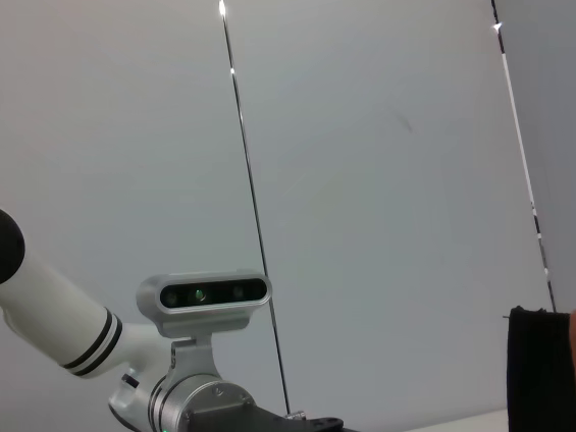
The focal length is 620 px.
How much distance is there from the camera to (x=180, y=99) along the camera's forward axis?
0.88 meters

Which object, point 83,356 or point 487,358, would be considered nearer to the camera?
point 83,356

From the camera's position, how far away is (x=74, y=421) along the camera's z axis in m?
0.82

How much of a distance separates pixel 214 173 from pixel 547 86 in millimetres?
475

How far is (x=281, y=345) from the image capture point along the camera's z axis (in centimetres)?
87.8

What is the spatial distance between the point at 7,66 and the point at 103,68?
12.4cm

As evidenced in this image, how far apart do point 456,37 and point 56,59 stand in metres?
0.58

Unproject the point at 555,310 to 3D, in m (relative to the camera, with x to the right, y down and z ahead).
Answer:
(0.396, 0.140, 0.925)

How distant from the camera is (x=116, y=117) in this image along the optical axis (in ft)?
2.82

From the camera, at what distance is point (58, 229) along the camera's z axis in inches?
32.84

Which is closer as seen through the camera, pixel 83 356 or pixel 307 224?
pixel 83 356

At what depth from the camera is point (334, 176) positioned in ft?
2.96

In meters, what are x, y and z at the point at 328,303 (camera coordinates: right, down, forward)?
(0.059, 0.126, 0.892)

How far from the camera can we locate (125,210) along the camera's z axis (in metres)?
0.85

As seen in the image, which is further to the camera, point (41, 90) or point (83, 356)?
point (41, 90)

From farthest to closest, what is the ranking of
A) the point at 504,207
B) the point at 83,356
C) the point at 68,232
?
the point at 504,207 → the point at 68,232 → the point at 83,356

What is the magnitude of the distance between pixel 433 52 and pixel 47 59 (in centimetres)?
55.2

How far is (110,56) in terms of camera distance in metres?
0.86

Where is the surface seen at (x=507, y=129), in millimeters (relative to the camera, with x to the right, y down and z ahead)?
(328, -129, 933)

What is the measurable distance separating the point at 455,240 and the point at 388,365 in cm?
20.8

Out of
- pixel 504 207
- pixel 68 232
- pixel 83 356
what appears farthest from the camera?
pixel 504 207

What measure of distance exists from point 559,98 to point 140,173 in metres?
0.58

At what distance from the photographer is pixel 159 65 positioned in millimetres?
873
